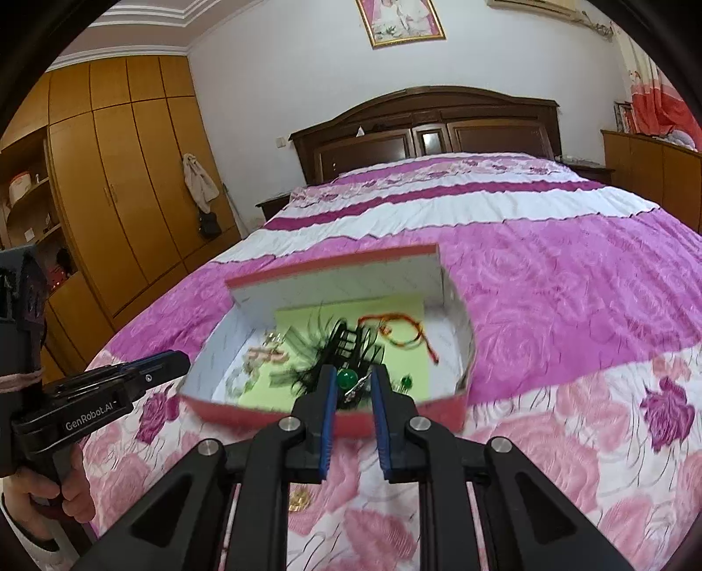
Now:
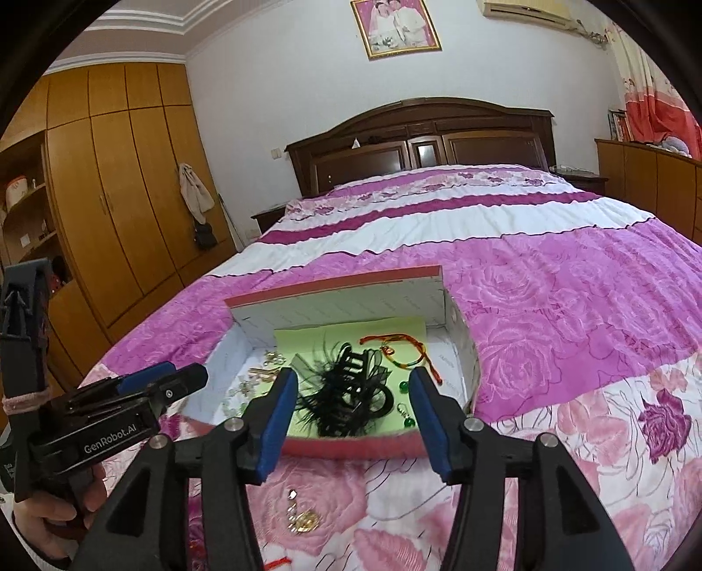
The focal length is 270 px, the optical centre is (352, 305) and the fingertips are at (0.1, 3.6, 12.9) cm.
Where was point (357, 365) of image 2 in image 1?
[351, 342]
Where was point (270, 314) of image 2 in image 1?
[269, 295]
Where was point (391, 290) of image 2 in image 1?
[388, 269]
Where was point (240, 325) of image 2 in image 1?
[240, 307]
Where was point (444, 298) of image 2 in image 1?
[442, 277]
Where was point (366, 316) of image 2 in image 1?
[365, 295]
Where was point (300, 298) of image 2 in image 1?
[298, 278]
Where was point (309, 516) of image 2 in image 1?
[300, 494]
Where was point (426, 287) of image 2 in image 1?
[423, 266]
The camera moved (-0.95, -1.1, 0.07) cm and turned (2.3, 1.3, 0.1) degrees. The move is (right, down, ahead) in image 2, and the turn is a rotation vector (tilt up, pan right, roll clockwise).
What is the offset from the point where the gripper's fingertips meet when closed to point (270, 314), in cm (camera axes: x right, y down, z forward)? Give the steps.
Same point in image 1: (269, 295)
Lens distortion: small
With the camera's turn undone = (269, 295) rotated by (-2.3, -1.3, -0.1) degrees = (262, 306)
Shift in x = 262 - 270 = -8 px, too small to triangulate
Depth by eye ≈ 32.9 cm
Right of the camera ≈ -10.3 cm
Down from the camera ≈ 1.2 cm
From the fingertips = (right, down, depth) - fingertips = (-10.3, 1.2, 32.9) - (0.1, 3.6, 12.9) = (-10.4, -2.4, 20.0) cm
Would closing now pinch that exact spot? no
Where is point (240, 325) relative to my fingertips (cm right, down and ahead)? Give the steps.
Same point in image 1: (240, 307)
Lens distortion: small
With the camera's turn undone = (240, 307) rotated by (-2.3, -1.3, -0.1) degrees = (233, 318)
Shift in x = 233 - 240 = -7 px, too small to triangulate
Depth by eye ≈ 34.7 cm
Right of the camera ≈ -15.3 cm
Down from the camera ≈ 2.8 cm
From the fingertips = (right, down, depth) - fingertips = (-15.3, 2.8, 34.7) - (0.1, 3.6, 12.9) = (-15.4, -0.8, 21.8) cm
Would closing now pinch that exact spot? no
